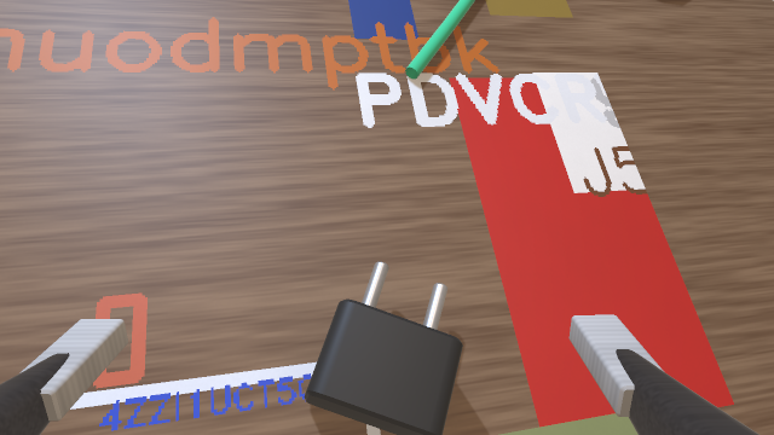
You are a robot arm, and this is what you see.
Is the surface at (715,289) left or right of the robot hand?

right

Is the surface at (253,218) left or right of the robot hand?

left

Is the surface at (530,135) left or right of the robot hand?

right

